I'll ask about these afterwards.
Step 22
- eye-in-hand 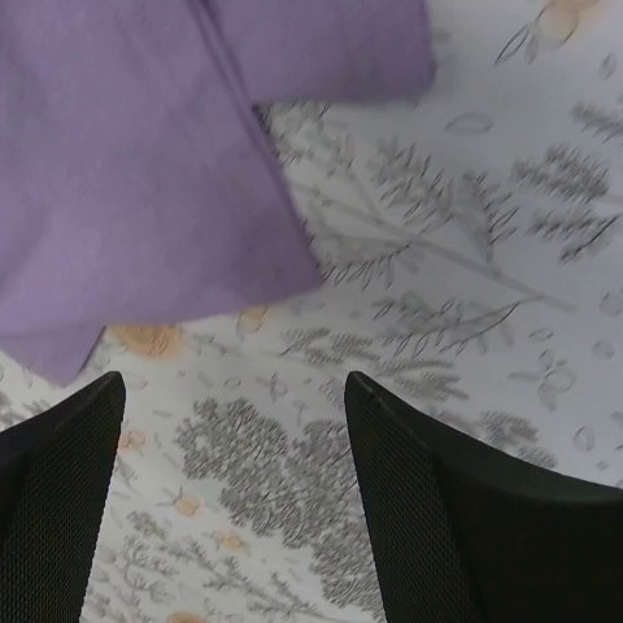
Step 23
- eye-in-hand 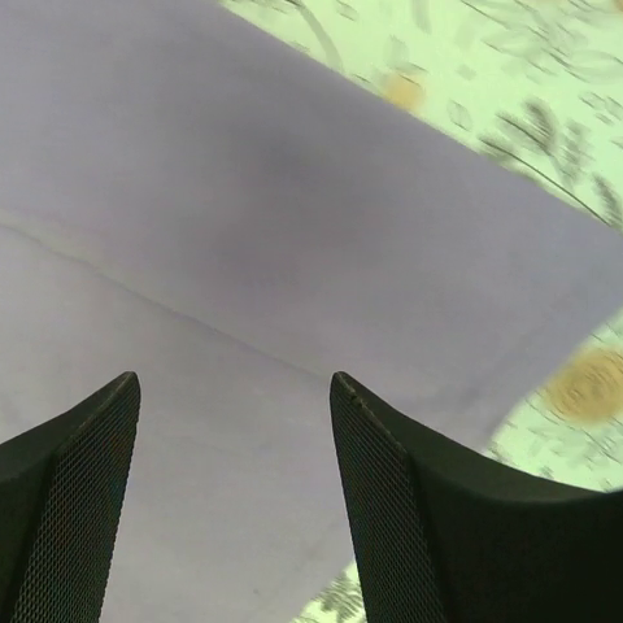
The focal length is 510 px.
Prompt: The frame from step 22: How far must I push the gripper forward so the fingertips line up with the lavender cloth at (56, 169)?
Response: Estimated 3.5 inches.

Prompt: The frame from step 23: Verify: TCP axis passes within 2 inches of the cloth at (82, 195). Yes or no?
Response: no

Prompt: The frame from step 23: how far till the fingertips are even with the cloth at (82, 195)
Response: Looks like 3.8 inches.

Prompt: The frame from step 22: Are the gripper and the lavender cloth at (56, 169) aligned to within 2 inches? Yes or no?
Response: no

